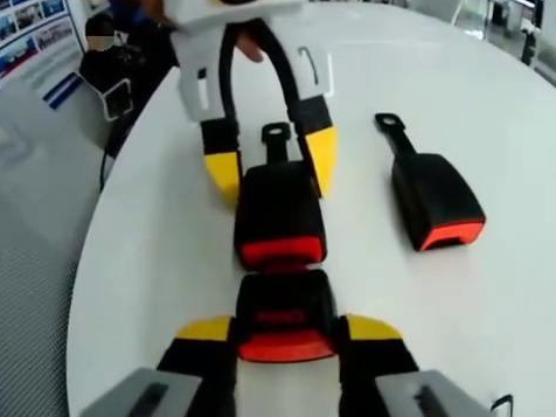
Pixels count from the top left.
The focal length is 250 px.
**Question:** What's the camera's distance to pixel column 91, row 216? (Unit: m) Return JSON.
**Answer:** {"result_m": 0.218}

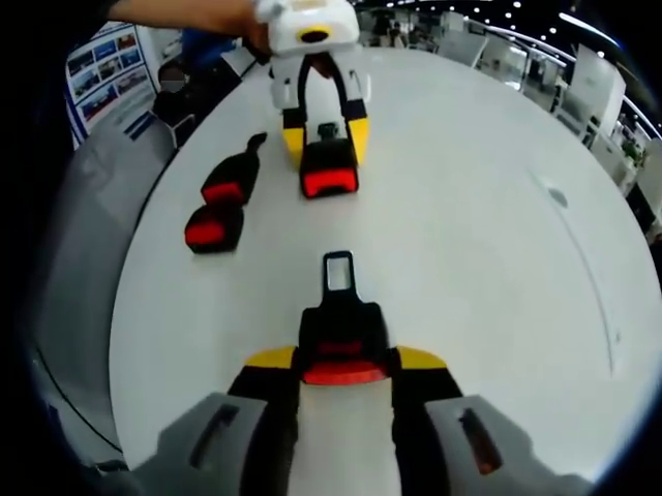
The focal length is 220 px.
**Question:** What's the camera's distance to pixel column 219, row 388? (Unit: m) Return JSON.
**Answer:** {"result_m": 0.116}

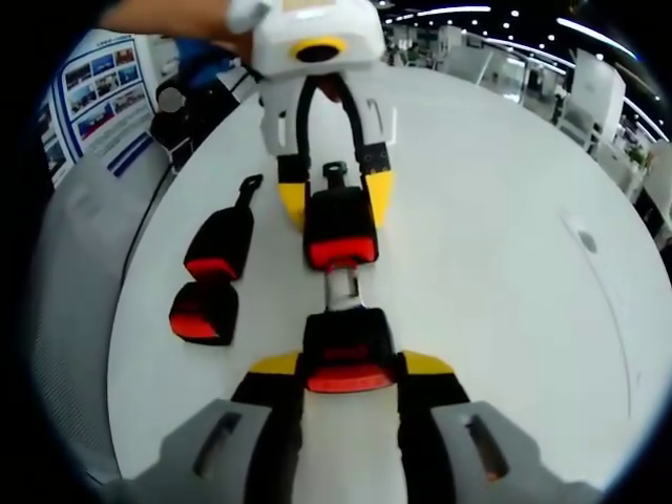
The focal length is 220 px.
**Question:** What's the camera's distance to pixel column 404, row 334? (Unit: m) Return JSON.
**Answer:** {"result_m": 0.131}

